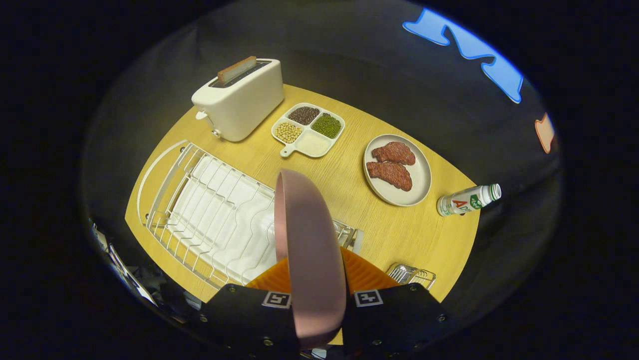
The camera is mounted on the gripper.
What's the range from the camera to the pink plate at (307, 240) in cm? -> Somewhere near 8.5 centimeters.
What's the range from the camera to the wooden table at (359, 220) in cm? -> Somewhere near 33.4 centimeters.
What's the range from the camera to the white toaster at (239, 100) in cm? -> Somewhere near 24.9 centimeters.
What's the range from the camera to pixel (295, 153) in cm? -> Somewhere near 36.9 centimeters.
